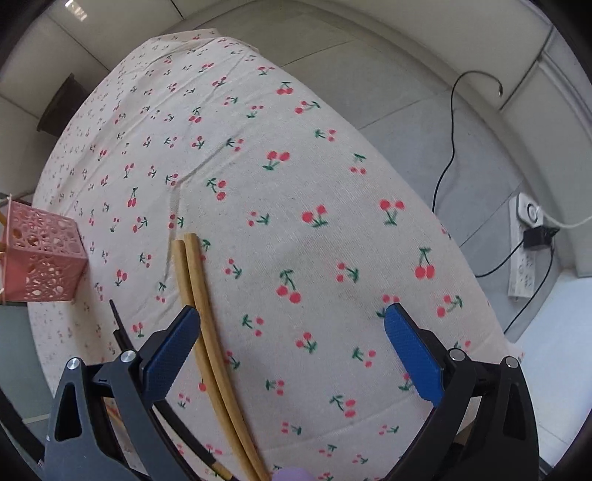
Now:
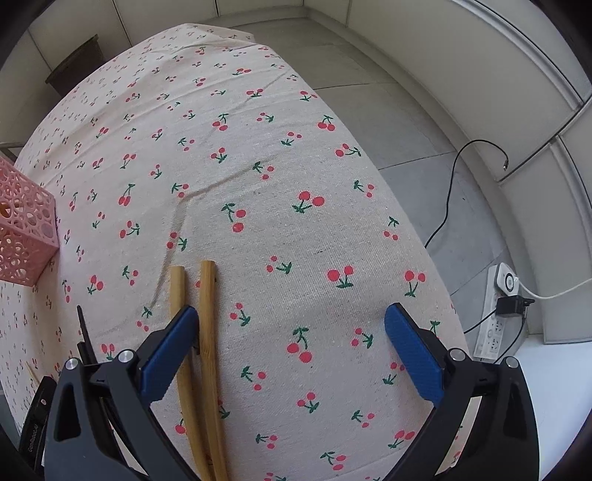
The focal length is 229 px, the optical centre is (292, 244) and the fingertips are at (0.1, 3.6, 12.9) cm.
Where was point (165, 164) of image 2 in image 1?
[158, 163]
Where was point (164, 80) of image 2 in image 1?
[143, 95]
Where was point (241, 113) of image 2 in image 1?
[211, 102]
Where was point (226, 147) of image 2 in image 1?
[202, 134]
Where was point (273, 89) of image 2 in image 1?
[235, 74]
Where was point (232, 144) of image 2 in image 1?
[207, 130]
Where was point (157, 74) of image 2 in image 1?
[136, 92]
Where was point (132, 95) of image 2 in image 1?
[119, 116]
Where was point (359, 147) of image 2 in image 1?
[319, 100]
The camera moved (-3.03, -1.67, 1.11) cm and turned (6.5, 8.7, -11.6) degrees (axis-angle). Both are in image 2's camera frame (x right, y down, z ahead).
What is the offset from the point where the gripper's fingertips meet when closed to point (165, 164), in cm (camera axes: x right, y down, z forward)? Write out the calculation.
Same point in image 1: (158, 163)
Lens distortion: too large to triangulate
Depth by eye ≈ 13.5 cm
Right of the camera ≈ -8.8 cm
Down from the camera ≈ -5.6 cm
Offset = (right, down, depth) − fingertips = (-8.8, -5.6, 13.5) − (0.1, 3.6, 12.9) = (-8.9, -9.2, 0.6) cm
Is that point where the fingertips would close? no
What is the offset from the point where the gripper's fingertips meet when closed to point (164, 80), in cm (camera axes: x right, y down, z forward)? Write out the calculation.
Same point in image 1: (143, 95)
Lens distortion: too large to triangulate
Depth by eye ≈ 16.4 cm
Right of the camera ≈ -13.3 cm
Down from the camera ≈ -17.1 cm
Offset = (right, down, depth) − fingertips = (-13.3, -17.1, 16.4) − (0.1, 3.6, 12.9) = (-13.4, -20.7, 3.5) cm
Is that point where the fingertips would close? no
